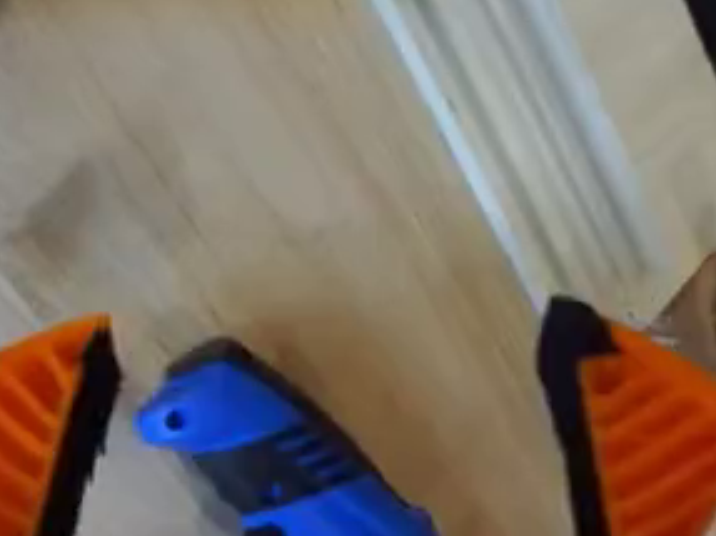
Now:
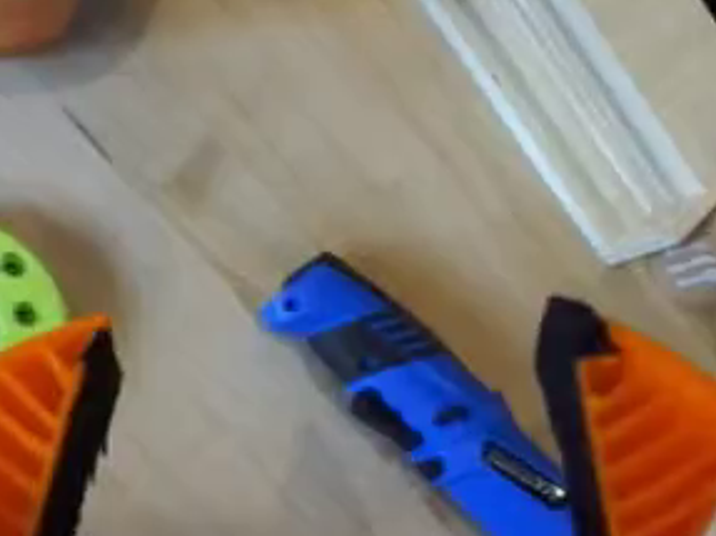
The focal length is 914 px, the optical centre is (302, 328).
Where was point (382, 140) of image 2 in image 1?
[307, 175]
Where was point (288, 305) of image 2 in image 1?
[173, 420]
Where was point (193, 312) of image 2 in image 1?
hidden
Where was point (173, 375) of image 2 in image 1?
hidden
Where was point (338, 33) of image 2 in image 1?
[260, 26]
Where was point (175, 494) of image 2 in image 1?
out of view
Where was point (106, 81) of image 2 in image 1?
out of view
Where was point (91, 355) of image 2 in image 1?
on the gripper
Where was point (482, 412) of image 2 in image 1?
out of view
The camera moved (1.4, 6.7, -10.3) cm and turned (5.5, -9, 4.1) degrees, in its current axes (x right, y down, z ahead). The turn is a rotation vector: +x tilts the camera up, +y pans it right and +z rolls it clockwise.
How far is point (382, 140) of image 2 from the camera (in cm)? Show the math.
Same point in image 1: (307, 175)
Lens distortion: small
Corrected for the turn = (307, 175) rotated by (-5.5, 9, -4.1) degrees = (443, 258)
Parallax in y = 258 - 140 = 118 px
Pixels from centre = 258 - 328 = -70 px
Depth = (focal length * move down - pixels from centre * move ahead) / parallax = (914 * 6.7 - (-70) * (-10.3)) / 118 = (6123.8 - 721) / 118 = 5402.8 / 118 = 45.8 cm
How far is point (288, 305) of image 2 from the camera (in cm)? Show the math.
Same point in image 1: (173, 420)
Lens distortion: small
Corrected for the turn = (173, 420) rotated by (-5.5, 9, -4.1) degrees = (327, 513)
Parallax in y = 513 - 305 = 208 px
Pixels from centre = 513 - 328 = 185 px
Depth = (focal length * move down - pixels from centre * move ahead) / parallax = (914 * 6.7 - 185 * (-10.3)) / 208 = (6123.8 - (-1905.5)) / 208 = 8029.3 / 208 = 38.6 cm
